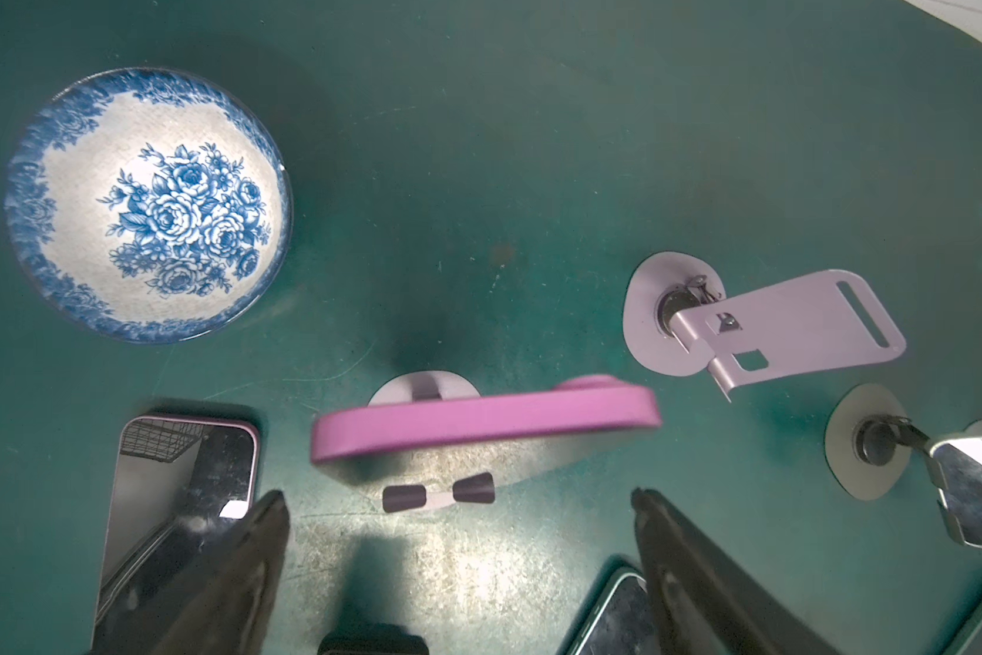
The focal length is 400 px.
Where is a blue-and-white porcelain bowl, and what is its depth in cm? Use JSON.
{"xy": [150, 209], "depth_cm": 21.8}
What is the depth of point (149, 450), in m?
0.22
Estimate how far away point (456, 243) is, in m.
0.26
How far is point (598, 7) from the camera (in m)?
0.28
